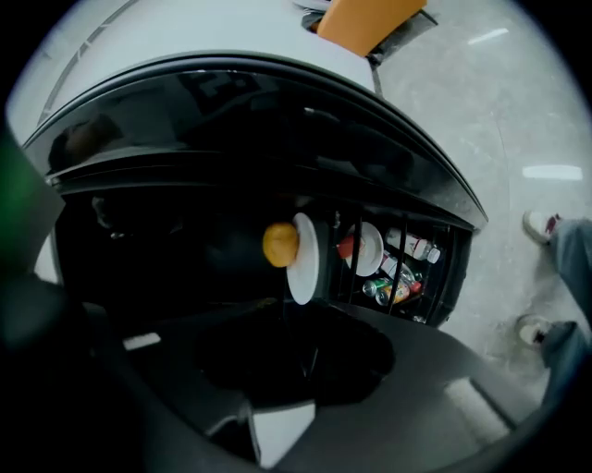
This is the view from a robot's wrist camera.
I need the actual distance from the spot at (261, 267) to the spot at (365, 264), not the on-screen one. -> Approx. 0.287 m
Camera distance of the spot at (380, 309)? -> Approx. 0.359 m
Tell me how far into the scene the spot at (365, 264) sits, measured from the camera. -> Approx. 0.347 m
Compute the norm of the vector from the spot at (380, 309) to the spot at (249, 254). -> Approx. 0.422 m
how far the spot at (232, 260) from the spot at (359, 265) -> Approx. 0.350 m
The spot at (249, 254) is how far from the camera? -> Approx. 0.367 m
